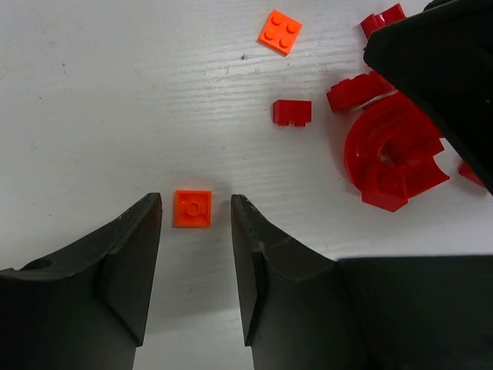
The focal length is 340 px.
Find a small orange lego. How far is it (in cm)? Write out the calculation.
Pixel: (279, 33)
Endpoints: (265, 24), (295, 40)
Apparent span = √((295 − 265)² + (40 − 24)²) = 34 px
True span ≈ 1.6 cm
Distance = focal length × true span ÷ apparent span = 340 × 1.6 ÷ 34 = 16.0 cm
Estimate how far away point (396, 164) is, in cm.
15.3
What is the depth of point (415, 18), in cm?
9.8
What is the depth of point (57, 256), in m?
0.082
